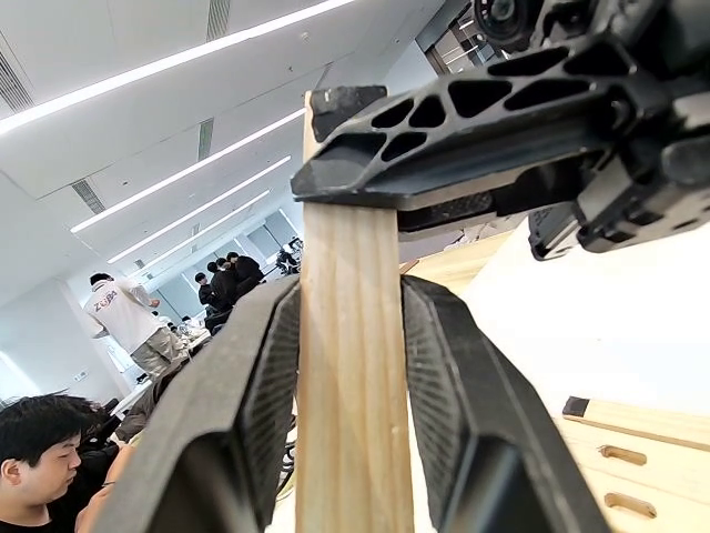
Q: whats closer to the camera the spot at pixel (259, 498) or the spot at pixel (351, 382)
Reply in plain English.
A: The spot at pixel (259, 498) is in front.
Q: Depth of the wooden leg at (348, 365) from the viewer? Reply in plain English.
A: Depth: 8.7 centimetres.
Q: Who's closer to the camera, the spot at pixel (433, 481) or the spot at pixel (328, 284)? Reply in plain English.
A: Closer: the spot at pixel (433, 481)
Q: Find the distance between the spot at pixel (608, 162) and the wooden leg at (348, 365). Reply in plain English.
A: approx 9.7 centimetres
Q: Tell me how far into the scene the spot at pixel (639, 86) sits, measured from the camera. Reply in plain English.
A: It's 8.7 centimetres away.
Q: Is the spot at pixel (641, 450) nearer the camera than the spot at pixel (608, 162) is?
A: no
